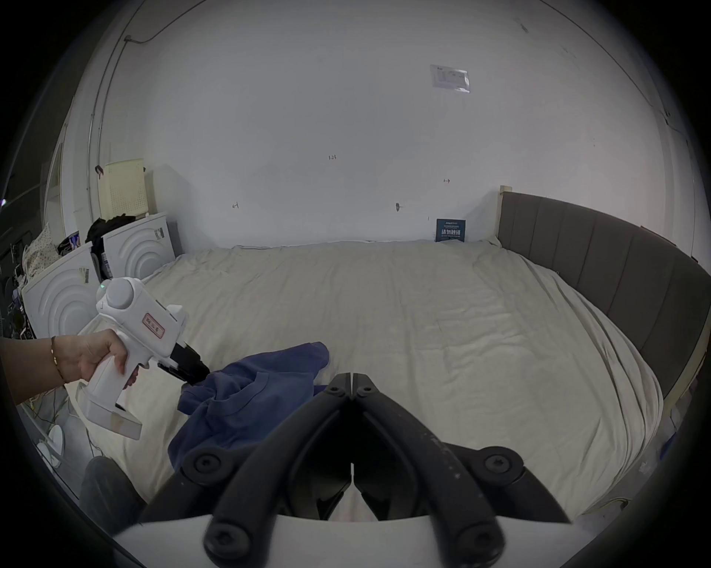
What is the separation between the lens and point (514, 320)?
40.9cm

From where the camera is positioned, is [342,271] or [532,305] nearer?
[532,305]

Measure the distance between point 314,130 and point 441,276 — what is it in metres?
0.977

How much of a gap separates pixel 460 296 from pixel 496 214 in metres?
0.843

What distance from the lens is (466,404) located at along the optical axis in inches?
10.24

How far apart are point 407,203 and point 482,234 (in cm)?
49.2

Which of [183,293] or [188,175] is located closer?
[183,293]

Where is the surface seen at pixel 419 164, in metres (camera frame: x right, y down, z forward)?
(0.333, -0.633, 0.958)

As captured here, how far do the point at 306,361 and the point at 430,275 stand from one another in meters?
0.484

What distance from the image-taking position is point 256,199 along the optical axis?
1098 mm

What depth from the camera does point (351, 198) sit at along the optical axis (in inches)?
42.13

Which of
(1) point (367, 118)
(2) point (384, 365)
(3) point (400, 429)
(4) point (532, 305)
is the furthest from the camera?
(1) point (367, 118)

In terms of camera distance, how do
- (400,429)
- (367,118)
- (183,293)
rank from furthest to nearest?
(367,118), (183,293), (400,429)

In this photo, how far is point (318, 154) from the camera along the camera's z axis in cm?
97.3

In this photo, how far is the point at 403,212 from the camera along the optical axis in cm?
108.1

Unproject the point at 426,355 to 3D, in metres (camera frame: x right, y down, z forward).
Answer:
(0.131, 0.131, 0.359)

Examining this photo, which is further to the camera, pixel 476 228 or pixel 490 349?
pixel 476 228

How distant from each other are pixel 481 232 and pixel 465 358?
3.322 ft

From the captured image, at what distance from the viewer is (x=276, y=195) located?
42.70 inches

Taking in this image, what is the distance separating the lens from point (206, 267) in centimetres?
83.5

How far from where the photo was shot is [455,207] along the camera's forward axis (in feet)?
3.395

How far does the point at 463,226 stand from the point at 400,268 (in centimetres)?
64.5

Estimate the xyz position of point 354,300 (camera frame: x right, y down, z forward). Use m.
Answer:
(-0.002, 0.041, 0.534)
